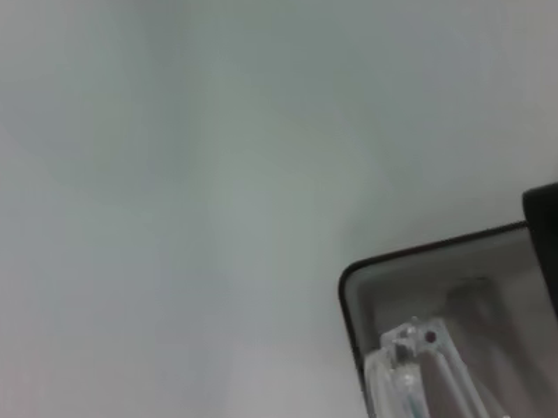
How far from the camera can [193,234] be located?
25.5 cm

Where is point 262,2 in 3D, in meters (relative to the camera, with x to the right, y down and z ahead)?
(-0.005, -0.065, 0.262)

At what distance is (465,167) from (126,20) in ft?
0.38

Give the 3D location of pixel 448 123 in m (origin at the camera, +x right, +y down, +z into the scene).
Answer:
(0.050, -0.025, 0.250)

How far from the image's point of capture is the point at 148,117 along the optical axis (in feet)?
0.86

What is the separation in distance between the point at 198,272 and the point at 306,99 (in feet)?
0.20

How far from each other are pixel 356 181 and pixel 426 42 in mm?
47

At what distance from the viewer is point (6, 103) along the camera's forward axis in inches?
10.51

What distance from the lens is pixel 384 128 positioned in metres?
0.25

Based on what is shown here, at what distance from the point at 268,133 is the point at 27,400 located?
0.351ft

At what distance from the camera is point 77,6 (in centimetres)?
27.0

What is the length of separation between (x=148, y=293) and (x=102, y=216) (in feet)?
0.09

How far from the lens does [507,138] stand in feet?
0.81

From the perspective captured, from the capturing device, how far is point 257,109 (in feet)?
0.85

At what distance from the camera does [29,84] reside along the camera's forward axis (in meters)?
0.27

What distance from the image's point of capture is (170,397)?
24.8 cm

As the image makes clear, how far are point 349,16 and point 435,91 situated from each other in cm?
3.5

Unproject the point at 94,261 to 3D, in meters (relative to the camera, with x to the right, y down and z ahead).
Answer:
(-0.056, 0.016, 0.257)
